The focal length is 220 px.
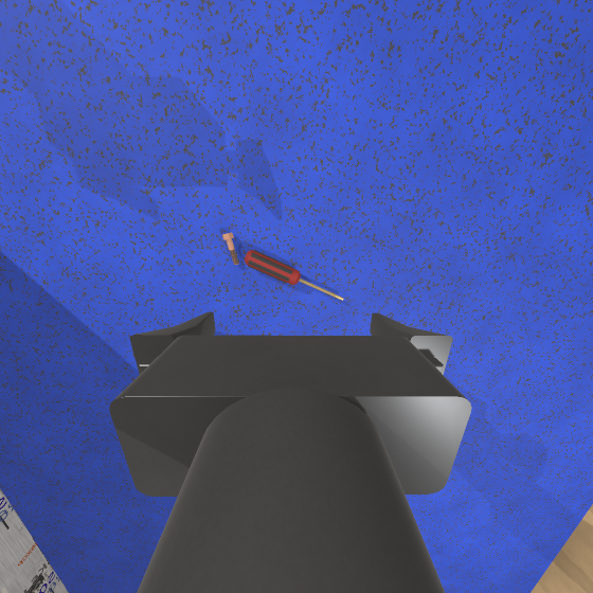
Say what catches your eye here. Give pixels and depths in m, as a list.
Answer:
- bolt (231, 247): 0.218 m
- screwdriver (279, 270): 0.218 m

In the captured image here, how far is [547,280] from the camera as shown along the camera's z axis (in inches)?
9.63

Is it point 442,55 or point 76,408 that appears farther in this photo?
point 76,408

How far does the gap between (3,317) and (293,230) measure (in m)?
0.340

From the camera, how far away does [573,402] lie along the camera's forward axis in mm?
304

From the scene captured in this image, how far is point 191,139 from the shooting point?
0.194m

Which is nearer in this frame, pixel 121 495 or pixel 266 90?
pixel 266 90

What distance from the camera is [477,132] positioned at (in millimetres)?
197

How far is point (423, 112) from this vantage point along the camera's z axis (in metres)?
0.192

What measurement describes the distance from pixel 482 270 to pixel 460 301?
0.129 ft

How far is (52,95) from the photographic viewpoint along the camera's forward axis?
18.2cm

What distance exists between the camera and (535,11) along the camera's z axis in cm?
17.2

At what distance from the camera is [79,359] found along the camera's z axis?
0.265 meters

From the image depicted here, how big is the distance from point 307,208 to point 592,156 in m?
0.272

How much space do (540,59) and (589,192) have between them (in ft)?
0.434

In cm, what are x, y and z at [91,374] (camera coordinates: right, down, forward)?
(-25.6, 9.7, 27.2)

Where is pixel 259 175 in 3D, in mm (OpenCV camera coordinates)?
(-34, -114, 205)

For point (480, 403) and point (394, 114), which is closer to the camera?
point (394, 114)
